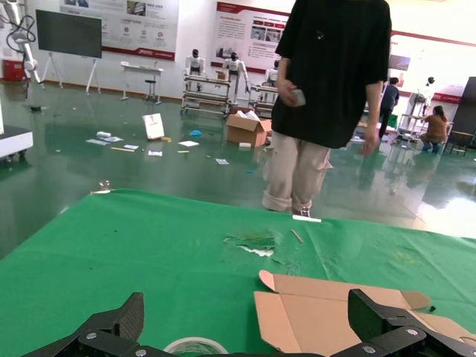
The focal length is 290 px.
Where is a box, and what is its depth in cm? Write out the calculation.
Position in the image: (243, 129)
Edges: (246, 142), (249, 119)
Size in the image = √((249 - 246)² + (142 - 119)²) = 23 px
True size ≈ 33.1 cm
Depth = focal length × true size / size in the image = 290 × 33.1 / 23 = 417.3 cm
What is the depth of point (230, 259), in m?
0.540
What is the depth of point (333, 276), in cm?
53.9
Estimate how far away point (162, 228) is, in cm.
60.0
